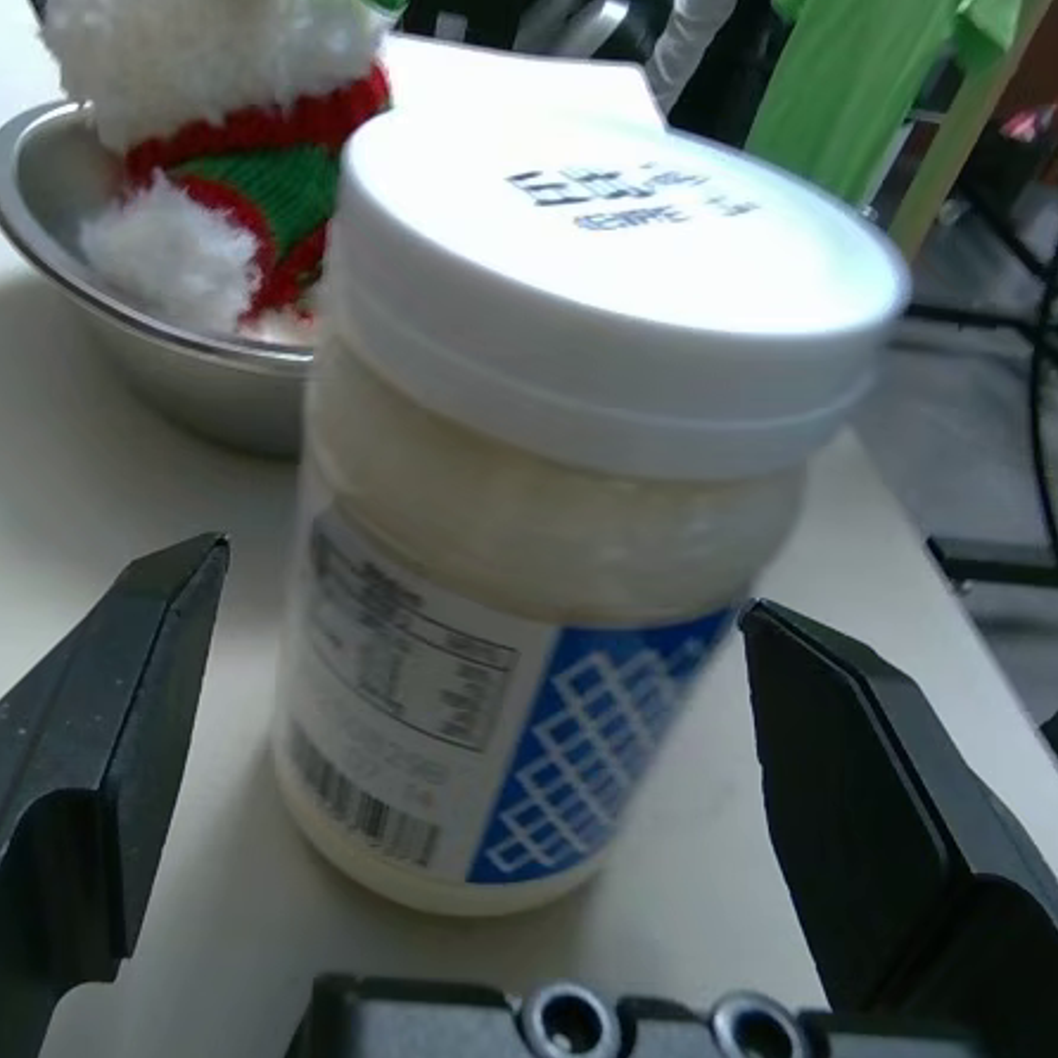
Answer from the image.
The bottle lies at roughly 91 mm from the camera.
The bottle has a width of 53 mm.
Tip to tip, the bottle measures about 111 mm.
